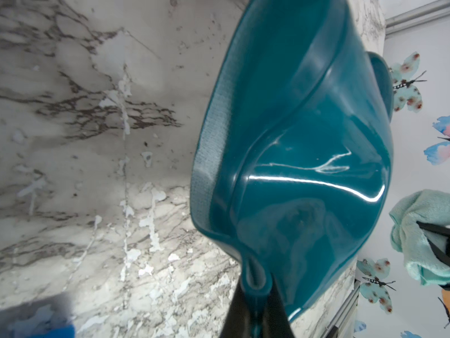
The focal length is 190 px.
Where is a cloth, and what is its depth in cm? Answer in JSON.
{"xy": [433, 207], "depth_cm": 27.8}
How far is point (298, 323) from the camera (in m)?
0.332
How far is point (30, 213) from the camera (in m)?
0.093
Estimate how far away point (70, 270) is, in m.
0.106
